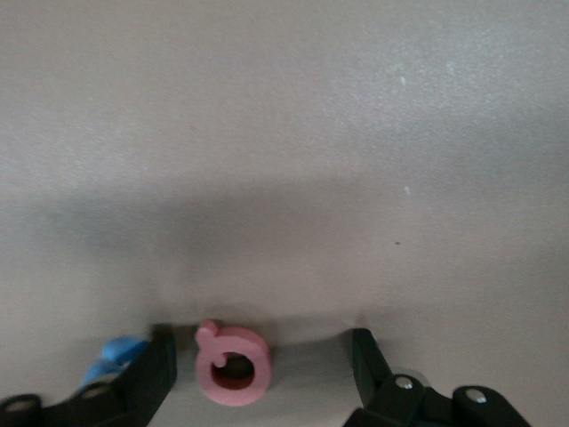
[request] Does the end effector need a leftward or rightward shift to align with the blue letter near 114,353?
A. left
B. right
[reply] A.
